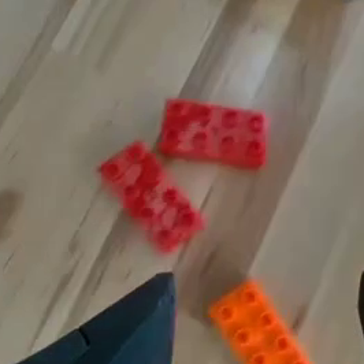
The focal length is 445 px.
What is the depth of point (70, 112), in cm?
27.6
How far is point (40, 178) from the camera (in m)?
0.269
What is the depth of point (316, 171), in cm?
28.8
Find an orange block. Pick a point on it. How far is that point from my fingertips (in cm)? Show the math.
Where the fingertips would meet: pixel (272, 290), depth ≈ 10.9 cm
Orange block: pixel (260, 337), depth ≈ 25.1 cm
Forward = object depth - fingertip depth = 25.1 - 10.9 = 14.2 cm
Right of the fingertips ≈ 0.7 cm
Down from the fingertips ≈ 5.1 cm
Straight-line distance = √(forward² + right² + down²) = √(14.2² + 0.7² + 5.1²) = 15.1 cm
